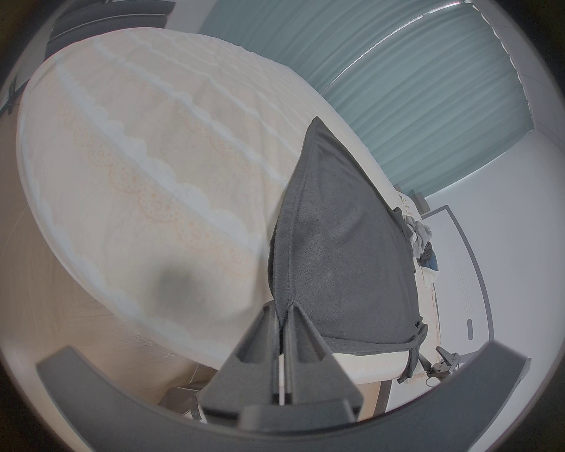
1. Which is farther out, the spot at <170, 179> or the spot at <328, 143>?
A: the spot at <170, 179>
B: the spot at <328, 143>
B
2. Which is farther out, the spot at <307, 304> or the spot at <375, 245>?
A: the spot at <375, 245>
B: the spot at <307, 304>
A
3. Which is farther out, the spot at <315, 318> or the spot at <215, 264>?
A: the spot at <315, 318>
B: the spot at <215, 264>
A
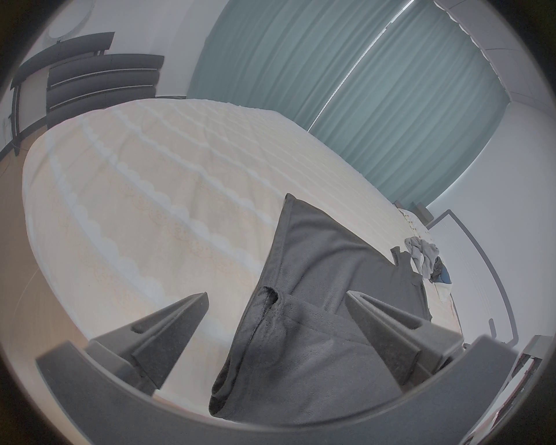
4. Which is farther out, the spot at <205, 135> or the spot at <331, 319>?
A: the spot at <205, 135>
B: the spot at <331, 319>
A
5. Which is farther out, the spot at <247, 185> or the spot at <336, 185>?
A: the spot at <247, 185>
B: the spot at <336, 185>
B
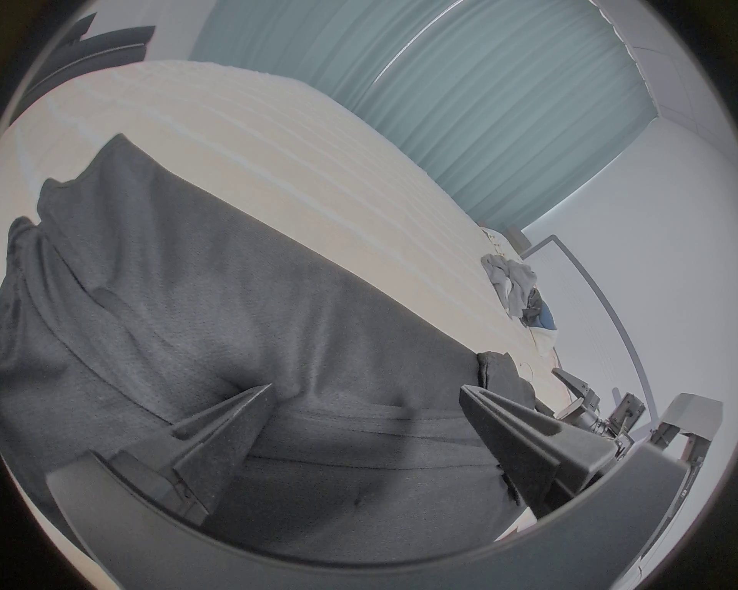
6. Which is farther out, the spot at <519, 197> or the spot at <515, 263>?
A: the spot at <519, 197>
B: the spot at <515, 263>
A
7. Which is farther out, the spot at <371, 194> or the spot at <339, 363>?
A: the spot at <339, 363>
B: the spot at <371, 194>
B
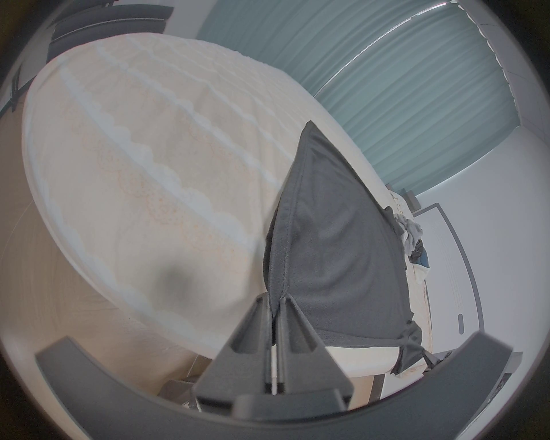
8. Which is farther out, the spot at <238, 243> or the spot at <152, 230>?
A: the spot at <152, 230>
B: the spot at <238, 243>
B
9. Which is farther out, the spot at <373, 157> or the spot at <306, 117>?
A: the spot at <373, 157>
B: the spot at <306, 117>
A
